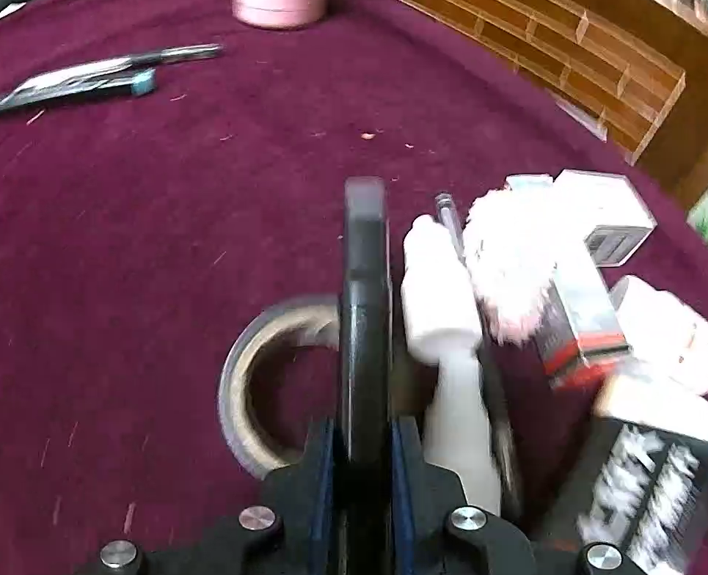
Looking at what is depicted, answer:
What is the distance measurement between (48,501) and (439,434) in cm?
13.5

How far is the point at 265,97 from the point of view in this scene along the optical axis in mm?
248

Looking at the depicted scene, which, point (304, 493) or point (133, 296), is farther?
point (133, 296)

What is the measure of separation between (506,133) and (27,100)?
0.31m

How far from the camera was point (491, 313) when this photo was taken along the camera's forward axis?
15.9 cm

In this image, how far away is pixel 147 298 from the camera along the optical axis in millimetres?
164

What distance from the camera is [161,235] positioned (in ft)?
0.60

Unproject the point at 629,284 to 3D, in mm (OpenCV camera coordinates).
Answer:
(120, -3, 171)

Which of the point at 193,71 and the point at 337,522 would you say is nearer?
the point at 337,522

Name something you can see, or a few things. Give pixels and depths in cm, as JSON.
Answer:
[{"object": "maroon tablecloth", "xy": [61, 262], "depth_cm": 16.7}, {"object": "tape roll", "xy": [246, 380], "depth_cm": 13.7}, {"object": "thin dark flat card", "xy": [365, 337], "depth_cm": 11.2}]

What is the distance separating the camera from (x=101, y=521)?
115 millimetres

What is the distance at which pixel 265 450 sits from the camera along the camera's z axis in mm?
129

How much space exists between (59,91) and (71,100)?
0.01 meters

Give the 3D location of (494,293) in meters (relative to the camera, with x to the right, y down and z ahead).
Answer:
(0.051, 0.002, 0.157)

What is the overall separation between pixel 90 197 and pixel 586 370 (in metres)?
0.23

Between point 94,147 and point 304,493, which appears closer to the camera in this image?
point 304,493

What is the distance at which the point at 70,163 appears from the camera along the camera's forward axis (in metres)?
0.20

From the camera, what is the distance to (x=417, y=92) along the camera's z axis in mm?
273
